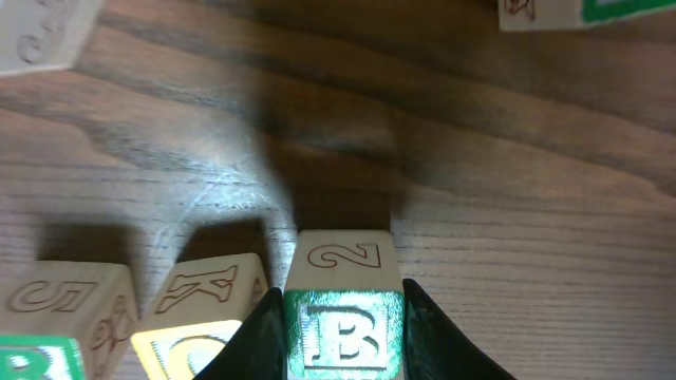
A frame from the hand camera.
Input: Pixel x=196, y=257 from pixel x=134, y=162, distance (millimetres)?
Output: 36 millimeters.
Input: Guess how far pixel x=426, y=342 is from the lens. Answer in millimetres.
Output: 71 millimeters.
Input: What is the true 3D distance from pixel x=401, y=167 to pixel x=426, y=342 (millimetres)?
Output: 51 millimeters.
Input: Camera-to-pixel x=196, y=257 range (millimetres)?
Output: 113 millimeters.
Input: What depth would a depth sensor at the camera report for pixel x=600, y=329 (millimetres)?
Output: 138 millimeters.
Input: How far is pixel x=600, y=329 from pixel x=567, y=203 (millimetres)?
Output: 65 millimeters.
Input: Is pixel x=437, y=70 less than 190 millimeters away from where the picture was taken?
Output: Yes.
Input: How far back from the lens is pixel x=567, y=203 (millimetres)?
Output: 114 millimeters.
